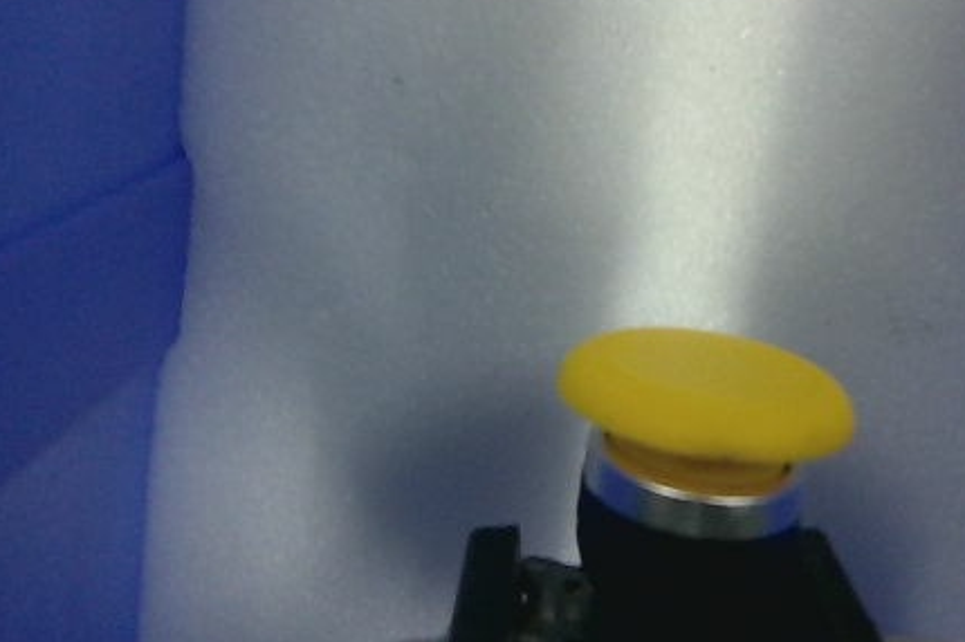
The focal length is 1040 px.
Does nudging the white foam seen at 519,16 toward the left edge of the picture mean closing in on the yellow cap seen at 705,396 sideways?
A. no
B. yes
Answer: A
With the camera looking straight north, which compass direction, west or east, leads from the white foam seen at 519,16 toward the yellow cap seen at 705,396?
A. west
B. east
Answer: B
